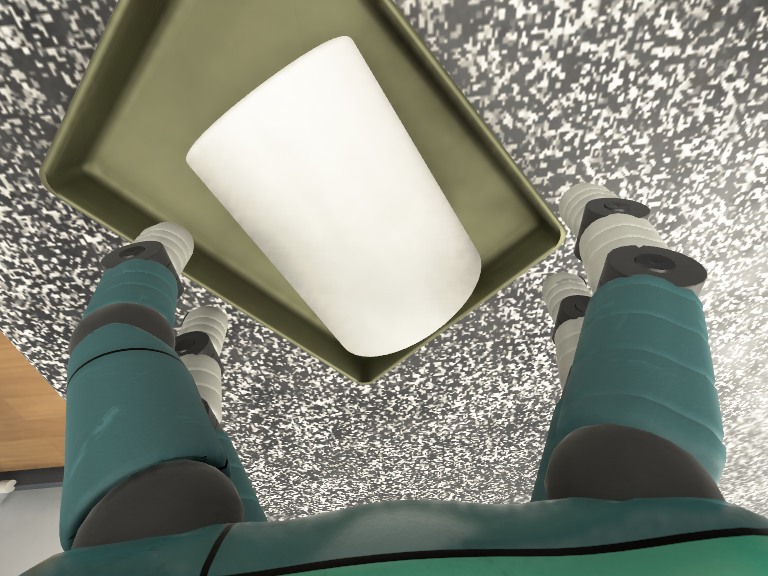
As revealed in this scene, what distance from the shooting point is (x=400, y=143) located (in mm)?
108

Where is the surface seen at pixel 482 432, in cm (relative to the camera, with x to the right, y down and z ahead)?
(8.1, 11.9, 28.4)

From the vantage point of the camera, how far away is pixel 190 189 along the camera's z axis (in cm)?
16.3

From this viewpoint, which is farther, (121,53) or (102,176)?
(102,176)

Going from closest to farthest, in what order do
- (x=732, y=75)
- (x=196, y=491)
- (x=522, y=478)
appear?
1. (x=196, y=491)
2. (x=732, y=75)
3. (x=522, y=478)

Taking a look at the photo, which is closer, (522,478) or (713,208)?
(713,208)

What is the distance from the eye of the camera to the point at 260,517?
0.077m

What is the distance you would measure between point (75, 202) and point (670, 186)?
0.273 m

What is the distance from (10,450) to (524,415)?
2.228m

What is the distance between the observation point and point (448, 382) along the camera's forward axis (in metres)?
0.249

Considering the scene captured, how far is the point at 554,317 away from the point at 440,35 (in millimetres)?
119

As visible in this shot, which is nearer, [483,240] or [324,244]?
[324,244]

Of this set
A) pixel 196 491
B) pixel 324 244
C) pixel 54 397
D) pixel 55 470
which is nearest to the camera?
pixel 196 491

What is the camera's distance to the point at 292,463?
11.71 inches

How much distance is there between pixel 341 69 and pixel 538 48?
0.313 ft

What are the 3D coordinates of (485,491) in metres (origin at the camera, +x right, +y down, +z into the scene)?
(0.099, 0.199, 0.338)

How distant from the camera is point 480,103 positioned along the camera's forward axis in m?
0.150

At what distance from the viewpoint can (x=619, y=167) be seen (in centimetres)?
16.8

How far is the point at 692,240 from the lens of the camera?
0.193 meters

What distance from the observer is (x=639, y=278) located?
68 millimetres

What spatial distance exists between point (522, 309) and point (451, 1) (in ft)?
0.523

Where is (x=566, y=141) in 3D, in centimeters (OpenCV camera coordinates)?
(8.5, -6.8, 16.1)

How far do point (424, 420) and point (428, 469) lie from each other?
0.072 m
